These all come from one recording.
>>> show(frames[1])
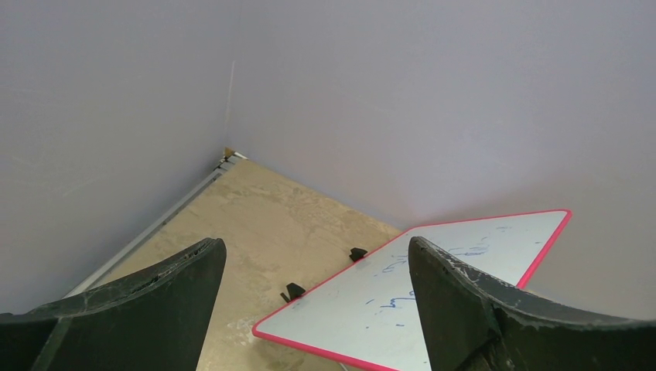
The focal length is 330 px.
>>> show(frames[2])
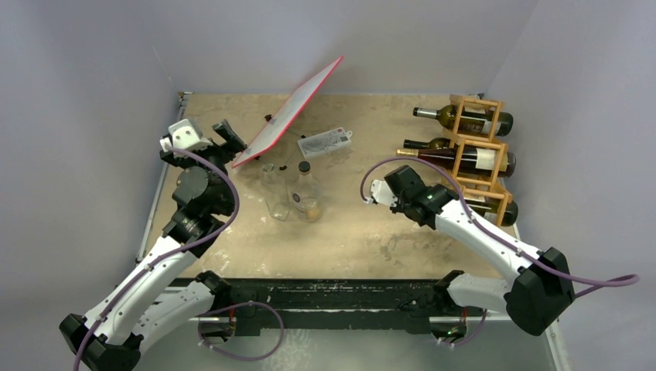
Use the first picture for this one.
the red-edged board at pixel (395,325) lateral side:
right
